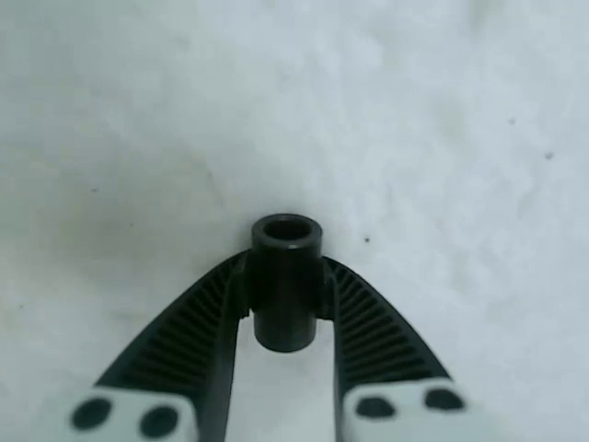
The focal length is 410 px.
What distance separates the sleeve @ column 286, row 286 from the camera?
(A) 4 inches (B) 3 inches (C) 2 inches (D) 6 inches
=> A
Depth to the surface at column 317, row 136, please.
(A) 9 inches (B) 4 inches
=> B
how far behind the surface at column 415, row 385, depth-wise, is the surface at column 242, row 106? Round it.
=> 1 inch
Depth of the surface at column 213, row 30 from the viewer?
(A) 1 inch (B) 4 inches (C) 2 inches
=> B
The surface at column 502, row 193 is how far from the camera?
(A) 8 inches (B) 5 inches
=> B
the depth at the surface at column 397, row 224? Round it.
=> 5 inches
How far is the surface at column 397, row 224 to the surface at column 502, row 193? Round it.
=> 1 inch
